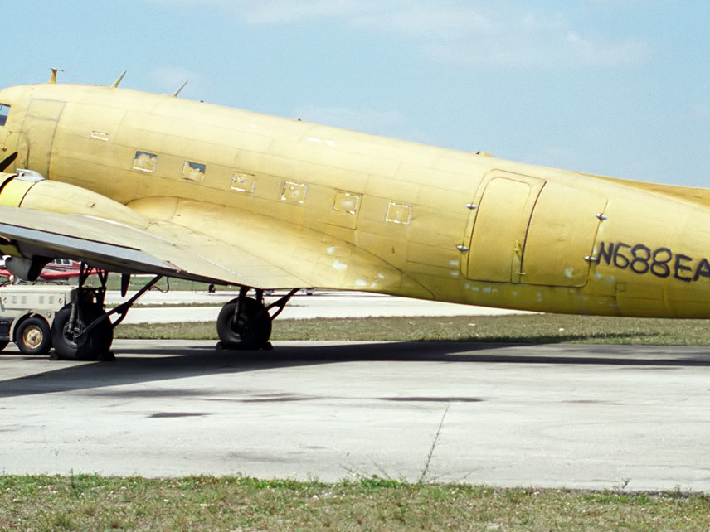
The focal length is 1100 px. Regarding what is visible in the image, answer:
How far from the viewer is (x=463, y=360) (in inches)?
923

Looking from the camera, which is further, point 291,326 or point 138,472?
point 291,326

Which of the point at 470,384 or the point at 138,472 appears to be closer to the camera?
the point at 138,472

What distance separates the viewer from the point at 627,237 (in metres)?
20.9

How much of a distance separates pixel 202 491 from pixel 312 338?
2061 centimetres

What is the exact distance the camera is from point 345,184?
23.6 metres

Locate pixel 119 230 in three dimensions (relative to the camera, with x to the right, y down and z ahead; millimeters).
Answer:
(-4768, -723, 22564)

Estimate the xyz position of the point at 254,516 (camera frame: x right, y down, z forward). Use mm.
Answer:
(-808, 2017, 9002)

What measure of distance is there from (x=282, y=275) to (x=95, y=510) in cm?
1378

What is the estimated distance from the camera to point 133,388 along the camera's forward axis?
18.5 meters

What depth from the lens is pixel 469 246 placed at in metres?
22.2

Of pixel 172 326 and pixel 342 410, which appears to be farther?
pixel 172 326

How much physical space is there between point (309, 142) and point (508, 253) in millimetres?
5396

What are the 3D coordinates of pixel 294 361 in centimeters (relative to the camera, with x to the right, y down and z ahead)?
(-129, 203, 2361)

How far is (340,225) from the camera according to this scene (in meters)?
23.7

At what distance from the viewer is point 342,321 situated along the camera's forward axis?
39.8 m

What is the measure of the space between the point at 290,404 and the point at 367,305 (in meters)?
39.8

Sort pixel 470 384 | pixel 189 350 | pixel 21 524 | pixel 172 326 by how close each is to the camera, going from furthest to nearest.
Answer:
pixel 172 326 > pixel 189 350 > pixel 470 384 > pixel 21 524

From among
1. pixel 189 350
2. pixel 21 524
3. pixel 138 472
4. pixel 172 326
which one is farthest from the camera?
pixel 172 326

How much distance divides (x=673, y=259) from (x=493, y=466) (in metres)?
10.6

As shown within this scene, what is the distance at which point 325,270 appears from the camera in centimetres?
2350

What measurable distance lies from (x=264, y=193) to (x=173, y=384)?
20.9 feet

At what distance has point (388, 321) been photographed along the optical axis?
39.8m
